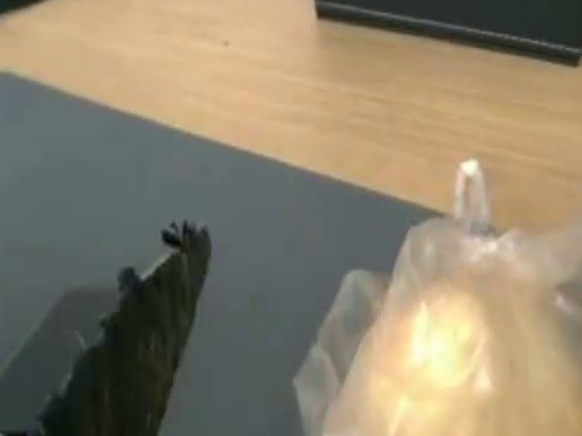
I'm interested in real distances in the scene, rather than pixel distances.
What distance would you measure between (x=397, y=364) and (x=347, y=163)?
160 mm

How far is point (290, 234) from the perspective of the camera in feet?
0.876

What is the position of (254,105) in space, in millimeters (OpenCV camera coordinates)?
(-20, -49, 348)

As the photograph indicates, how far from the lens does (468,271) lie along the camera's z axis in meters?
0.148

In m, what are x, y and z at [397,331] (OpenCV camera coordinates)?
(0.028, 0.023, 0.148)

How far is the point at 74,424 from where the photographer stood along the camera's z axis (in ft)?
0.275

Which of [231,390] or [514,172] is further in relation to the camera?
[514,172]

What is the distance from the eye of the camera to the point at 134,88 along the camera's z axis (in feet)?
1.263

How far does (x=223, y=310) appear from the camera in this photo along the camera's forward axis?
0.244 meters

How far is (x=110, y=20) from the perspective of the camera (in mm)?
462

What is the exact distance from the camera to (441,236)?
165 millimetres

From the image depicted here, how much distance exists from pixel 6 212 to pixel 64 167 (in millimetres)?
34

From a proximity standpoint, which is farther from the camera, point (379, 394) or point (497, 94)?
point (497, 94)

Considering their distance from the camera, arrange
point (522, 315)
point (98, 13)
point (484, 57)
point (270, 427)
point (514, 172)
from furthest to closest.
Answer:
1. point (98, 13)
2. point (484, 57)
3. point (514, 172)
4. point (270, 427)
5. point (522, 315)

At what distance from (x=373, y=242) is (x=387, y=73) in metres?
0.124

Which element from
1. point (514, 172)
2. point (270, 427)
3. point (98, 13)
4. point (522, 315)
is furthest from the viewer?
point (98, 13)

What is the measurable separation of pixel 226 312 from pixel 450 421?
126mm

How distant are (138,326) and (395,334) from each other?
0.071 m

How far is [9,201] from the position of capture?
0.323m

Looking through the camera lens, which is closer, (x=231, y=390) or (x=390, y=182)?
(x=231, y=390)

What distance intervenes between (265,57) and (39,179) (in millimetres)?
144

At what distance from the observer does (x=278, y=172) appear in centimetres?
30.0

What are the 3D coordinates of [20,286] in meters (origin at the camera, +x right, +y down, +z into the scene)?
(-0.117, 0.023, 0.277)
